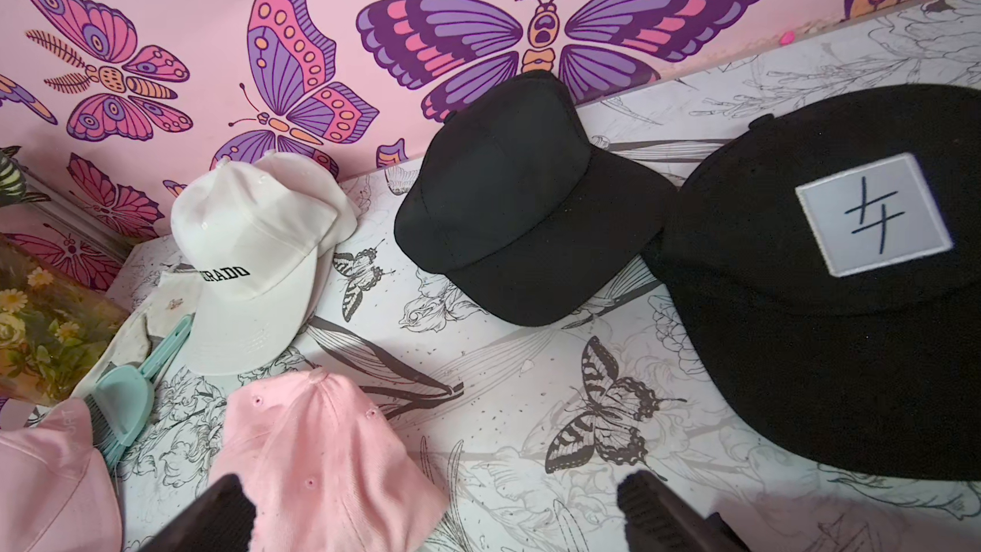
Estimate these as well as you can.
left or right from the jaws to the pink cap at <348, 506> - left
Fingers up or down in cam image for the pink cap at <348, 506> - down
forward gap from the fingertips along the approach axis to the pink cap at <348, 506> - 8.5 centimeters
